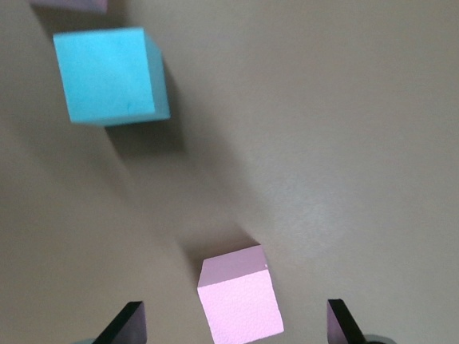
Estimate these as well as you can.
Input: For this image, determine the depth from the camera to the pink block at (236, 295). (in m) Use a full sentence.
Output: From the look of it, the pink block at (236, 295) is 0.250 metres from the camera.
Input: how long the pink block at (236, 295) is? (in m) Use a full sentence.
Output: The maximum extent of the pink block at (236, 295) is roughly 0.081 metres.
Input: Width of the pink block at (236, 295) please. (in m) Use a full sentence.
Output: The pink block at (236, 295) measures 0.057 metres across.
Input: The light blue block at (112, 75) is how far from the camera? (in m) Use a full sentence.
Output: The light blue block at (112, 75) lies at roughly 0.220 metres from the camera.
